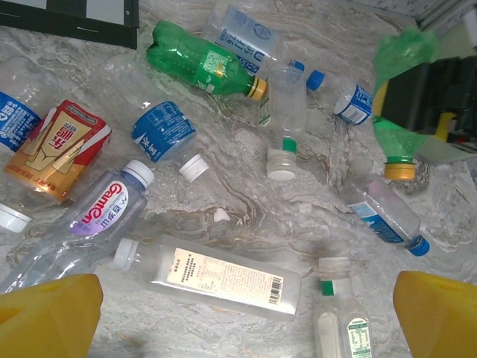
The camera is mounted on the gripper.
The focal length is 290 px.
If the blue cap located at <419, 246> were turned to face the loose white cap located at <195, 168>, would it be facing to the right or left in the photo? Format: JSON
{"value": "left"}

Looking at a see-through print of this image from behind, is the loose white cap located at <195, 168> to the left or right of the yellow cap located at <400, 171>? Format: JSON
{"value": "right"}

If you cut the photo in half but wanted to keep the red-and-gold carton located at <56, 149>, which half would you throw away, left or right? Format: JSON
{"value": "right"}

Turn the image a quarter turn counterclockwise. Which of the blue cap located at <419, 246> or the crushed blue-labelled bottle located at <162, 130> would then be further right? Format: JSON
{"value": "the blue cap"}

